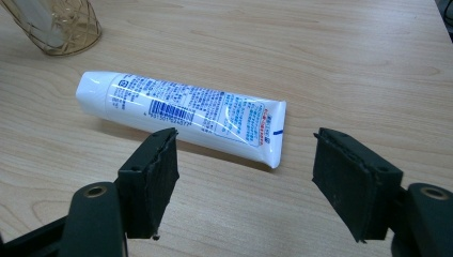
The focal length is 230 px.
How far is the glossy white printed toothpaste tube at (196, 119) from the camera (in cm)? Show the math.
Real size ≈ 15.4 cm
Endpoints: (77, 98), (282, 135)
Size in pixels = sqrt((282 - 77)^2 + (135 - 98)^2) = 208 px
Depth = focal length * real size / size in pixels = 230 * 15.4 / 208 = 17.0 cm
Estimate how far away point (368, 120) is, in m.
0.186
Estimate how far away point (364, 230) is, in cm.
7.2
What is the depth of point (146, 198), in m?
0.068
